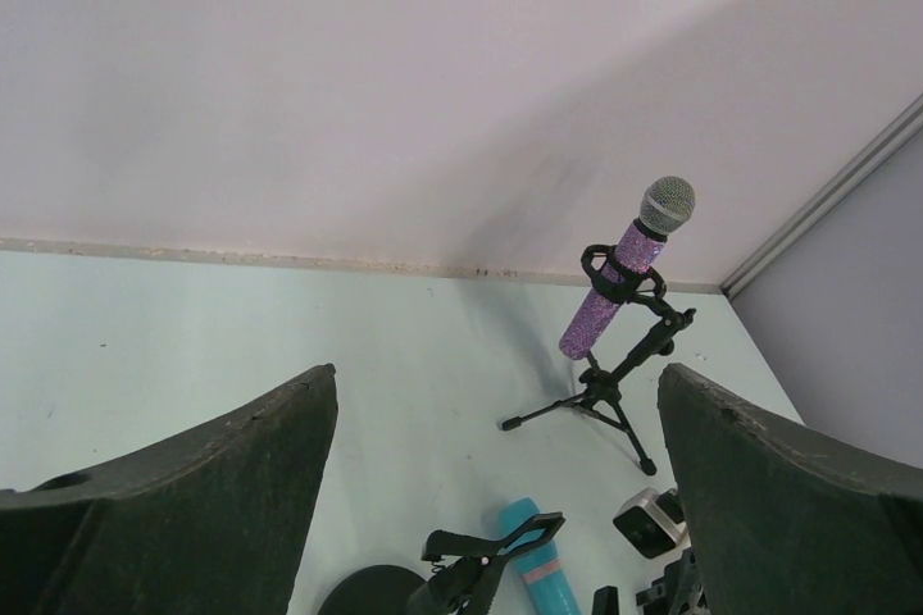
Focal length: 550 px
Relative to my gripper, is the purple microphone near (667, 208) on the left or the right?
Compared with the jaws, the purple microphone near (667, 208) is off to the right.
Would the purple microphone near (667, 208) remain out ahead of the end effector after it moves 0.6 m forward? Reply YES or NO.
NO
